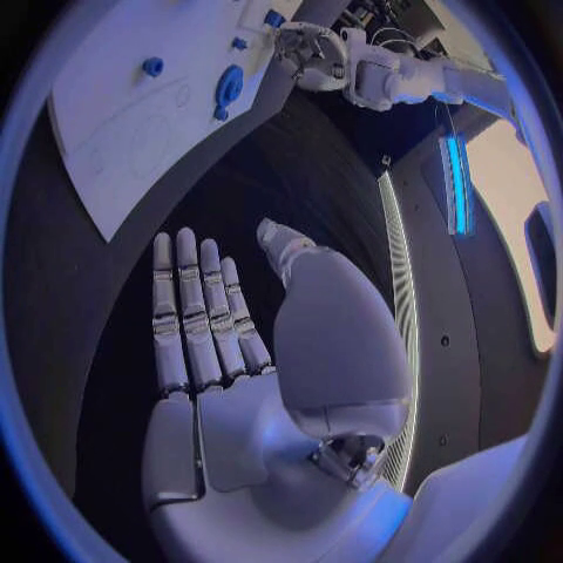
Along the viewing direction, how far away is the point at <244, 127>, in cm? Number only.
37.4
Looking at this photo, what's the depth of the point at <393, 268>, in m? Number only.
1.452
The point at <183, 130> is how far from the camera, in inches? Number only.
6.3
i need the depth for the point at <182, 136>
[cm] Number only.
16.6
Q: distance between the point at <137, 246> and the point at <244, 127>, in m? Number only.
0.383
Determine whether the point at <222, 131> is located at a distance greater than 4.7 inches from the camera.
Yes.
